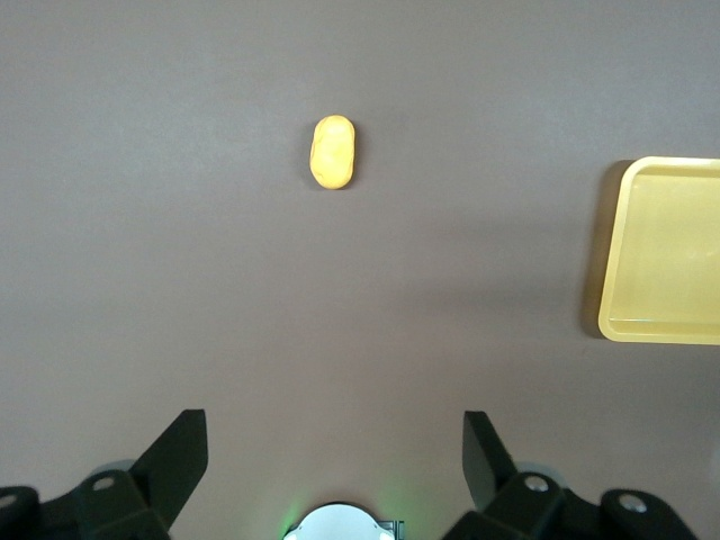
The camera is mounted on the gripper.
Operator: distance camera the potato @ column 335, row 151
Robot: 54.0 centimeters
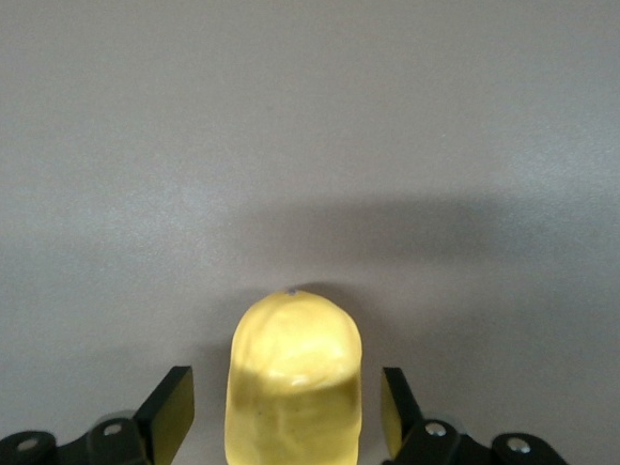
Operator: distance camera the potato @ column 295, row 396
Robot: 13.8 centimeters
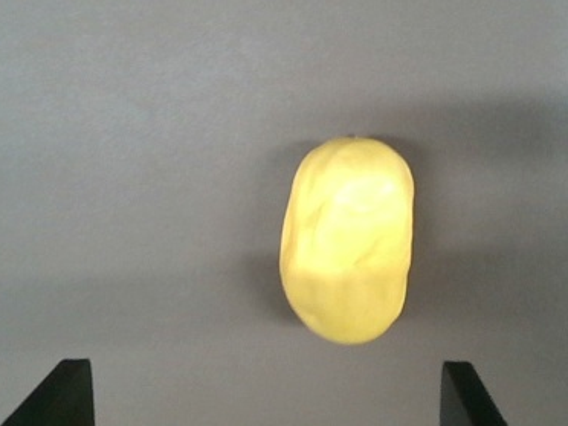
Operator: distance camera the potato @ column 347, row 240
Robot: 22.5 centimeters
